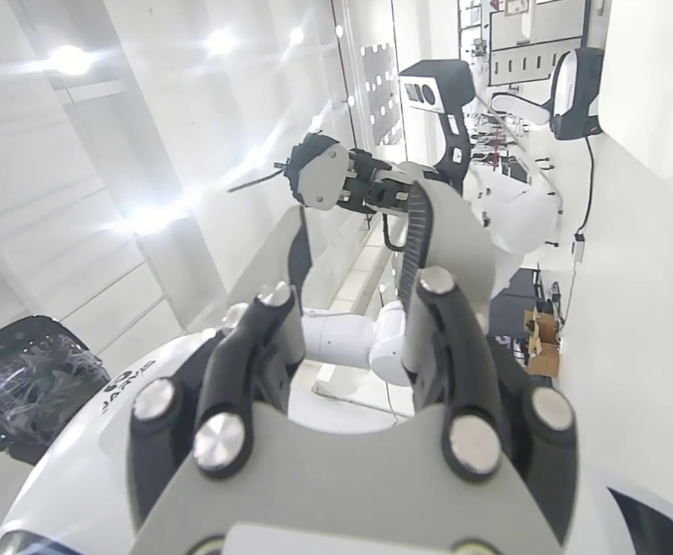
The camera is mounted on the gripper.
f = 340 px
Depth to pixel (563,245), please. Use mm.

Looks like 3798 millimetres.

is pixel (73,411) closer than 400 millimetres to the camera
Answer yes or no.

No.

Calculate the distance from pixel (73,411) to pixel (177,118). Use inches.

Around 200.8 inches, point to point.

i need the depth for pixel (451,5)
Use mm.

Somewhere near 5018 millimetres.

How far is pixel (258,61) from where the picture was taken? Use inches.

Approximately 206.8 inches.

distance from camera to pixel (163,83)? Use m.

About 4.285 metres from the camera.

